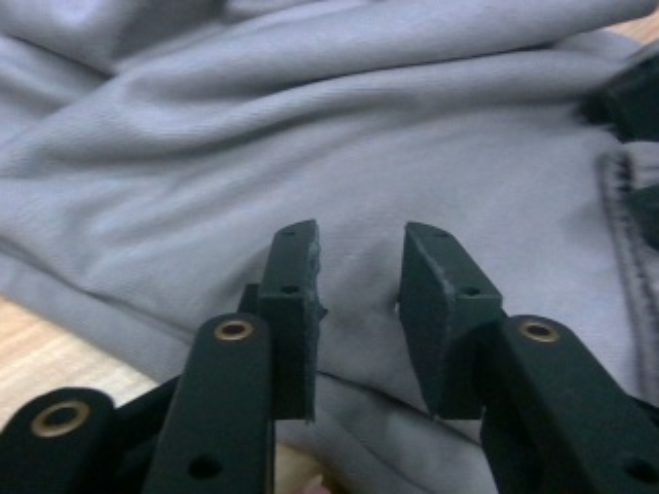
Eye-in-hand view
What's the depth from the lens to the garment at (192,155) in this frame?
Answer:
approximately 12 centimetres
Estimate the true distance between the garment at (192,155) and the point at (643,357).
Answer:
approximately 12 centimetres
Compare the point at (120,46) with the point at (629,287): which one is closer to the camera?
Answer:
the point at (629,287)
